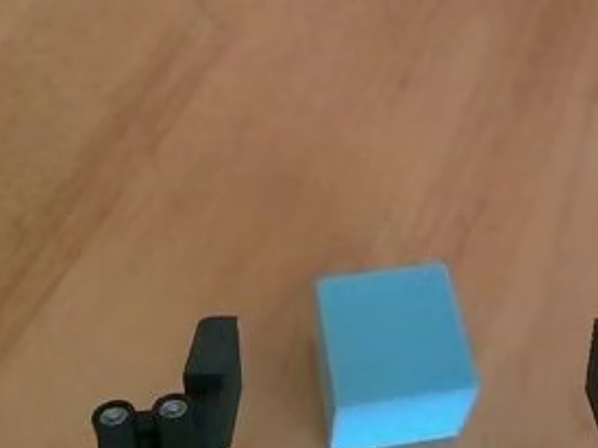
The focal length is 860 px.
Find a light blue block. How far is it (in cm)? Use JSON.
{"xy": [396, 355], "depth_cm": 17.9}
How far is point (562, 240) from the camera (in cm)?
23.5
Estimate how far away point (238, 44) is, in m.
0.270
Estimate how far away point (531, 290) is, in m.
0.225
